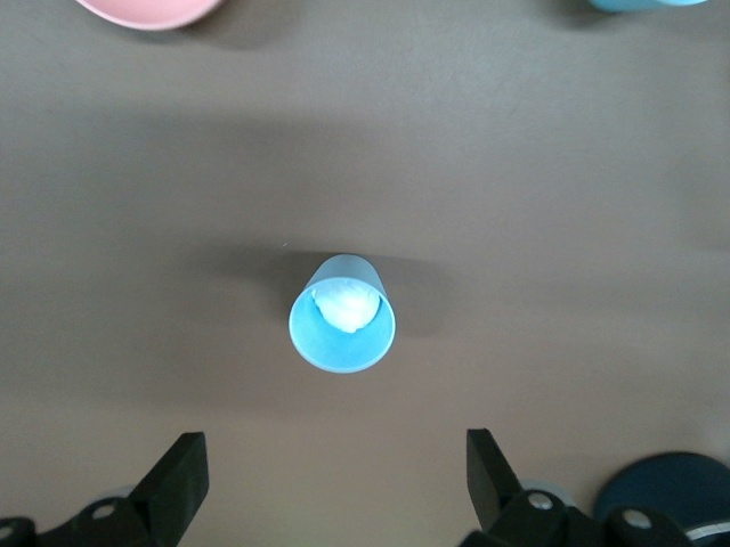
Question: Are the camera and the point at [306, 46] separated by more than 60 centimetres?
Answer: no

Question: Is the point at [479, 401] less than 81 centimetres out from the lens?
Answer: yes

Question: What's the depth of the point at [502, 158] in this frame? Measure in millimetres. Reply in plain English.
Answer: The estimated depth of the point at [502, 158] from the camera is 354 millimetres.

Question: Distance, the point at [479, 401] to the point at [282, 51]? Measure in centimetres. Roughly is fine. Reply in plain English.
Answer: As the crow flies, the point at [479, 401] to the point at [282, 51] is 36 centimetres.

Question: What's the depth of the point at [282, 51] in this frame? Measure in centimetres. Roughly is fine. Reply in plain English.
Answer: Relative to the camera, the point at [282, 51] sits at a depth of 33 centimetres.

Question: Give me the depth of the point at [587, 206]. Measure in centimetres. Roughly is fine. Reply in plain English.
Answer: Seen from the camera, the point at [587, 206] lies at a depth of 37 centimetres.

